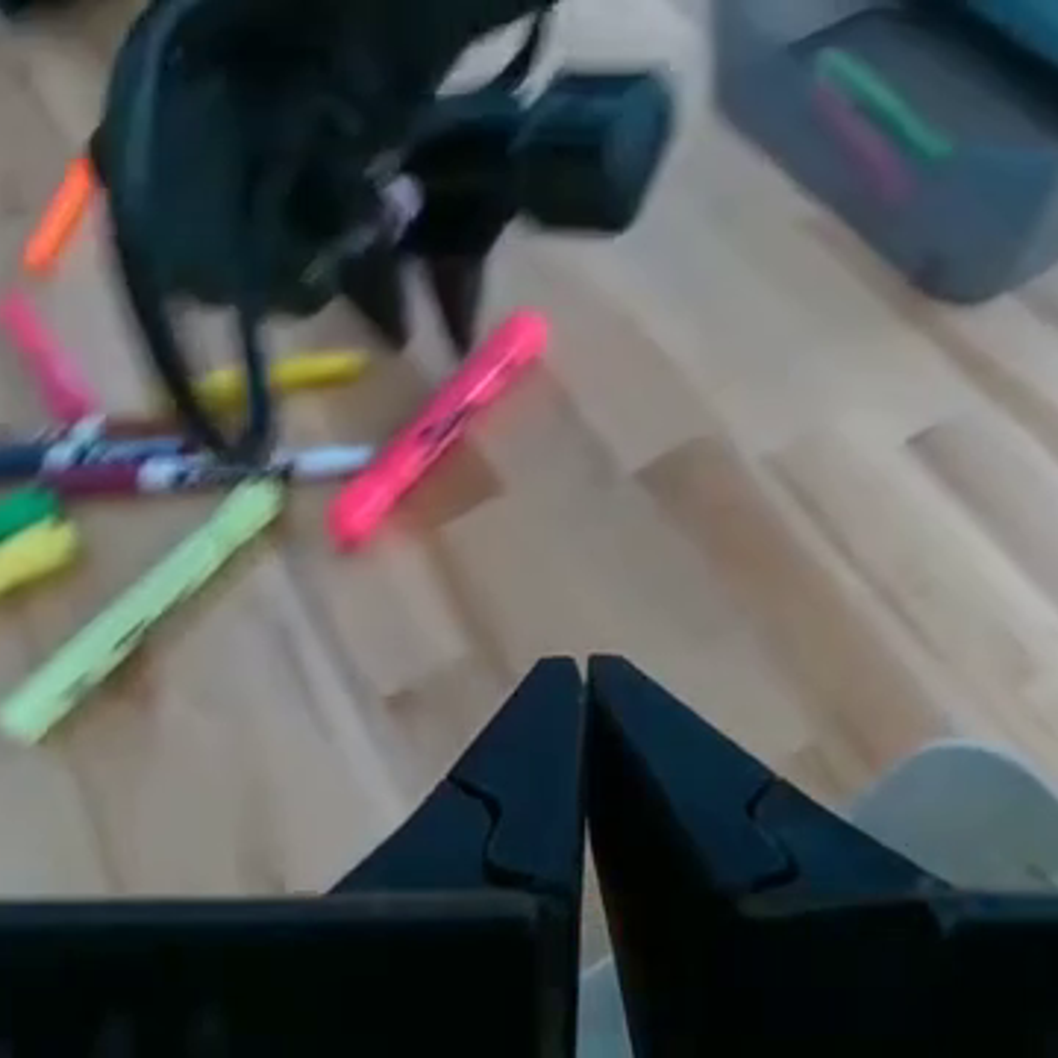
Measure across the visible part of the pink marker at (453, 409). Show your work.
True size: about 12.2 cm
Edge pixels: (334, 536), (540, 318)
Size in the image = sqrt((540 - 334)^2 + (536 - 318)^2) = 300 px
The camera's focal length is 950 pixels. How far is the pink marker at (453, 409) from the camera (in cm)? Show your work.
Depth = focal length * true size / size in the image = 950 * 12.2 / 300 = 38.6 cm
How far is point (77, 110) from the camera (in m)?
0.505
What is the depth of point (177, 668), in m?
0.339
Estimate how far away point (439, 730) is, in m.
0.320
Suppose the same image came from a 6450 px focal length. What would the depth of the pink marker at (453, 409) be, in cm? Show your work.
Depth = focal length * true size / size in the image = 6450 * 12.2 / 300 = 262.3 cm
